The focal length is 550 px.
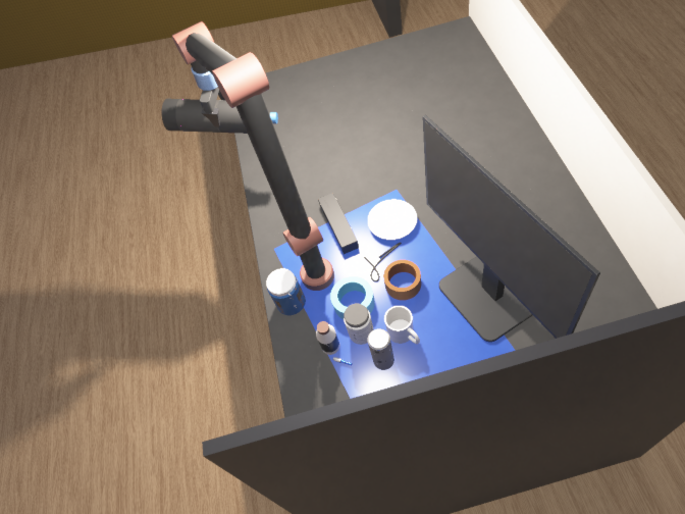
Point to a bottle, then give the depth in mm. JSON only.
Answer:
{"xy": [196, 120], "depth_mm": 1518}

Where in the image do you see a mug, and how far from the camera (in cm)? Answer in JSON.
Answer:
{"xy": [400, 321], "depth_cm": 143.3}

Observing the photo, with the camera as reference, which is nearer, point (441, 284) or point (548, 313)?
point (548, 313)

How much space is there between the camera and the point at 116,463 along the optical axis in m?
1.992

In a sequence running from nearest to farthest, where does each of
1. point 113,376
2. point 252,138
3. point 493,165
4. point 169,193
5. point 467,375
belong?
point 467,375 → point 252,138 → point 493,165 → point 113,376 → point 169,193

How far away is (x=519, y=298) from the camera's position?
1.250 m

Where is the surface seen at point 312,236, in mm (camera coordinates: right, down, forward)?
(-74, -51, 1358)

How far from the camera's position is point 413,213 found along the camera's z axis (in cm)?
159.5

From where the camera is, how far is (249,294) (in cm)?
229.3

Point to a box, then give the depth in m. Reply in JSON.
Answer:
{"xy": [338, 223], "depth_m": 1.594}

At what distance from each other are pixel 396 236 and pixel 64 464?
1.486m

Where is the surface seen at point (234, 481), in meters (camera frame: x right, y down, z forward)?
(-0.367, 0.768, 1.891)

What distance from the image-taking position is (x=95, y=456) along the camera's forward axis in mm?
2019

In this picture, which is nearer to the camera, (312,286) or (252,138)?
(252,138)

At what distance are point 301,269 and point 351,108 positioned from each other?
67.8 cm

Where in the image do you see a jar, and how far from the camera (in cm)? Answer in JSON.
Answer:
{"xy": [285, 292], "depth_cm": 139.9}

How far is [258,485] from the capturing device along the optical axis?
0.933 meters

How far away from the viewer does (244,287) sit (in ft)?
7.598

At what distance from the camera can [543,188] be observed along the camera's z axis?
62.89 inches

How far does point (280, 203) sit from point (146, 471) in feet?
4.128

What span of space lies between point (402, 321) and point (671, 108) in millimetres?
1900
